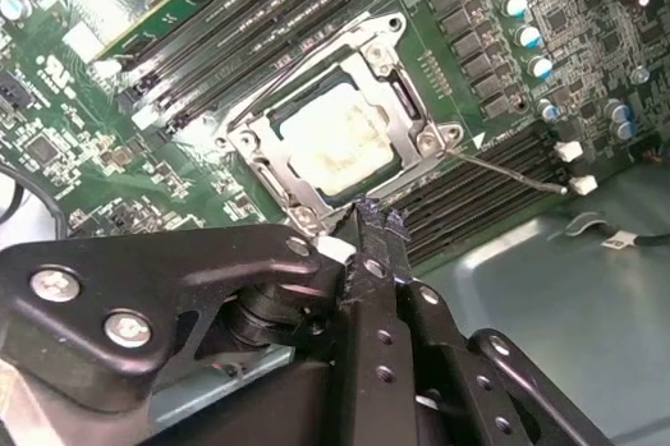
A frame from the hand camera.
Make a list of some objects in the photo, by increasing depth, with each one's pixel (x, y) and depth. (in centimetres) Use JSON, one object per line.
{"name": "cylindrical capacitor", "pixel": [528, 36], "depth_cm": 20.7}
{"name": "cylindrical capacitor", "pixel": [538, 67], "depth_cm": 21.4}
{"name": "cylindrical capacitor", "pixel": [615, 110], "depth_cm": 22.4}
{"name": "cylindrical capacitor", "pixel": [547, 111], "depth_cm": 22.4}
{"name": "cylindrical capacitor", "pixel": [625, 130], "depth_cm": 22.8}
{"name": "black RAM slot", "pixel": [443, 215], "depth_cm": 25.8}

